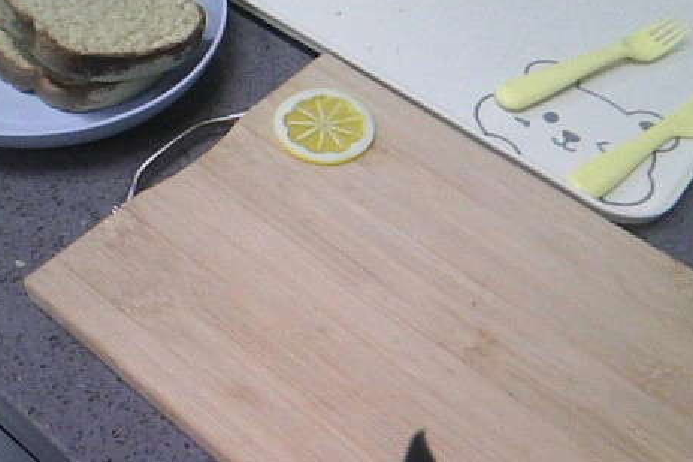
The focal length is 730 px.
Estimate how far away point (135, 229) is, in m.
0.38
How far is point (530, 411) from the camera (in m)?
0.34
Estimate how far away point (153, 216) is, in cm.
38.3
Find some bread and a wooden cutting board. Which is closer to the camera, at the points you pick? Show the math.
Bread: at (93, 32), depth ≈ 40.1 cm
Wooden cutting board: at (312, 313), depth ≈ 35.7 cm
Compare the depths: 35.7 < 40.1
Closer to the camera: wooden cutting board
